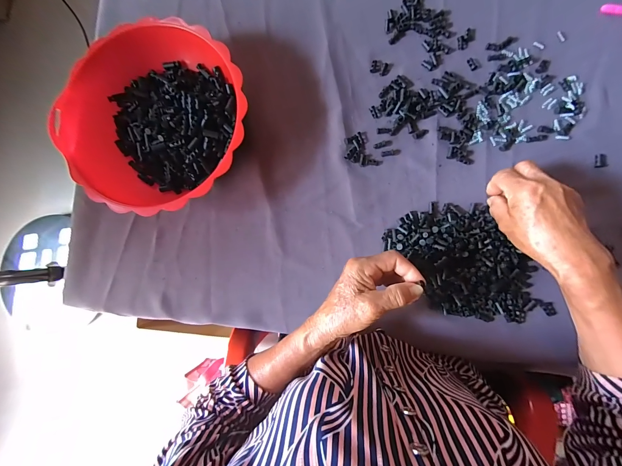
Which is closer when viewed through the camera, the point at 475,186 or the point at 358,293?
the point at 358,293

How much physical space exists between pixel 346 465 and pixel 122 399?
2046mm

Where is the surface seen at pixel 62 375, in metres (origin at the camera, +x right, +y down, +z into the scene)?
(-1.103, 0.632, 1.226)

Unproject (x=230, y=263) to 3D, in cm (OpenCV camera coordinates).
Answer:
(-11.5, 4.4, 39.7)

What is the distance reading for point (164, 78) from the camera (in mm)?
379

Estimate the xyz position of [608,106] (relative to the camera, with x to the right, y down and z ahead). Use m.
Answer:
(0.378, -0.161, 0.352)

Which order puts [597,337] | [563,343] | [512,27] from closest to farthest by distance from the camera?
[597,337] → [563,343] → [512,27]

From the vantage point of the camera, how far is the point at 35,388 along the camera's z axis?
1130 millimetres

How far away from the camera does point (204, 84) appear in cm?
36.8

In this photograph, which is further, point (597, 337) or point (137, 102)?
point (137, 102)

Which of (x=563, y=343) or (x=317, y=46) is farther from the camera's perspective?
(x=317, y=46)

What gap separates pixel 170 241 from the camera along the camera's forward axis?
1.330ft

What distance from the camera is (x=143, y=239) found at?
0.409 meters

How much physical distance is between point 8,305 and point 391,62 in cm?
145.1

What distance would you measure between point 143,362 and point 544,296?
1.955 metres

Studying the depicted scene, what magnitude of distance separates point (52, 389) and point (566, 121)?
1880mm

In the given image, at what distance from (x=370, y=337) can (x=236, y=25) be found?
47.7 cm

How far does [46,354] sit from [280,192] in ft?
4.549

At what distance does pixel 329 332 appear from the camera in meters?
0.276

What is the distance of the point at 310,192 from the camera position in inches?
15.29

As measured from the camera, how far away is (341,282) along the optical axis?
0.279 metres

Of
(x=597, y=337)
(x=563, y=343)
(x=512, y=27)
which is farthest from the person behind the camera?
(x=512, y=27)

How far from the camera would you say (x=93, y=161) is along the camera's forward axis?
1.191 ft
